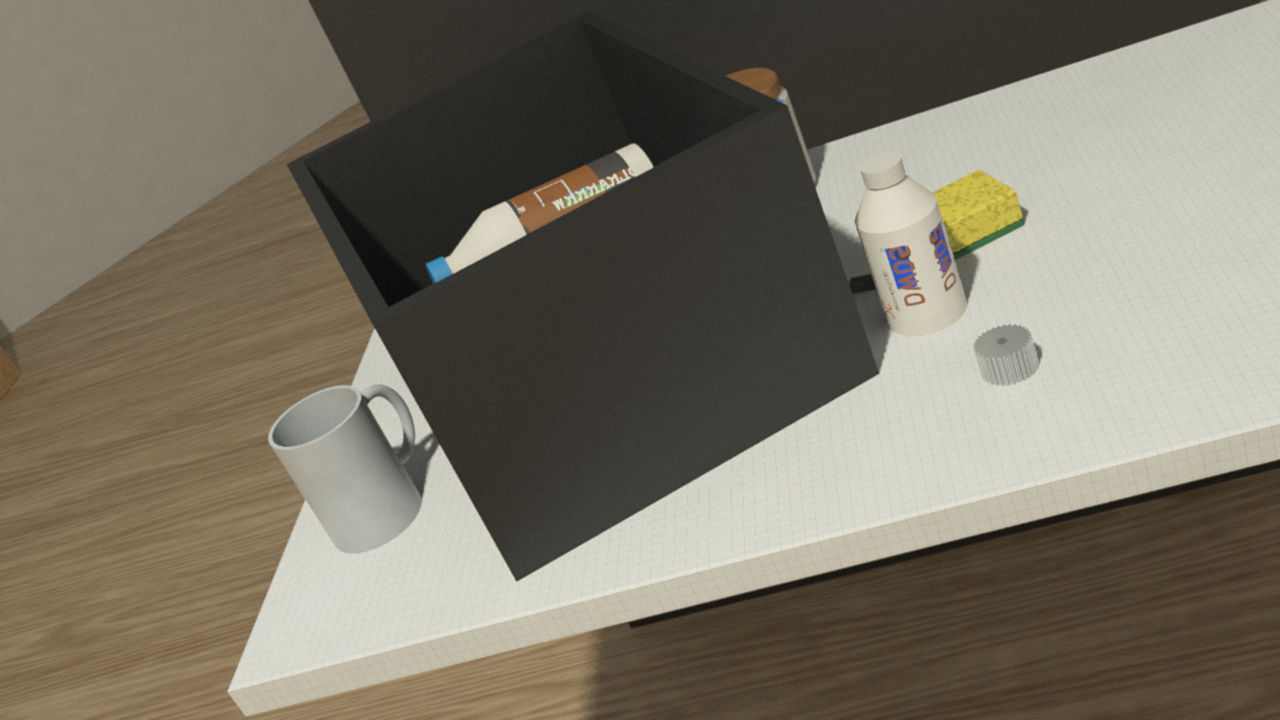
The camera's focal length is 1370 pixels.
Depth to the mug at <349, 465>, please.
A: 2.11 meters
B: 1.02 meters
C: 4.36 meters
B
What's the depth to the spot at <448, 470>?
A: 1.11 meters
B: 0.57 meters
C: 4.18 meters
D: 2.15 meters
A
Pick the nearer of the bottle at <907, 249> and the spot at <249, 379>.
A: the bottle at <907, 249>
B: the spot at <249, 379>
A
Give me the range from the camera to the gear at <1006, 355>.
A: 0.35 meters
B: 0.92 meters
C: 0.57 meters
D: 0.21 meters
B
